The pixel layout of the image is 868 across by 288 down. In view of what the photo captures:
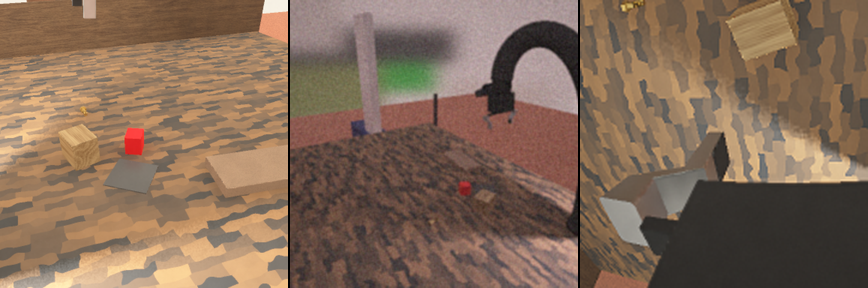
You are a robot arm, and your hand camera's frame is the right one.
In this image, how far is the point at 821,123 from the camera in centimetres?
46.0

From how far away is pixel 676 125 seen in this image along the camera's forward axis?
536mm

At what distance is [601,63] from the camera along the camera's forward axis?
499 millimetres

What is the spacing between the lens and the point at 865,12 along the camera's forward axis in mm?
334

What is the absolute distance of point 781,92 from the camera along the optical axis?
443 millimetres

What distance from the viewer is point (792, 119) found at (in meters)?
0.47

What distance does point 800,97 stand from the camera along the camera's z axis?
440 millimetres
